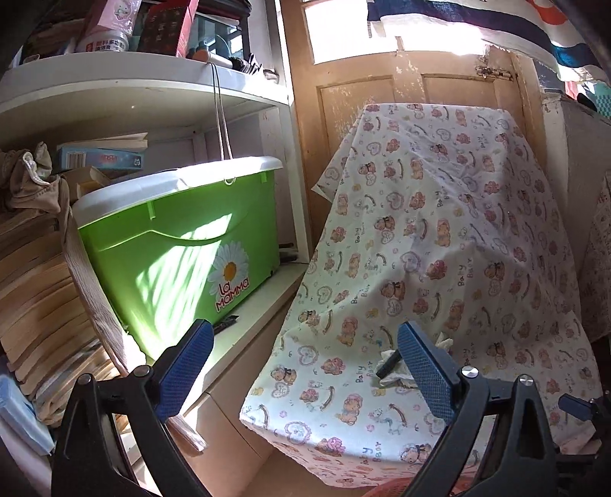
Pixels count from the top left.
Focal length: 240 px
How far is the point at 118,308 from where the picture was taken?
Depth: 24 centimetres.
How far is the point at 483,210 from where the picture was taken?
Depth: 31 centimetres.
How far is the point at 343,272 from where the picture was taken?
Depth: 41 centimetres.
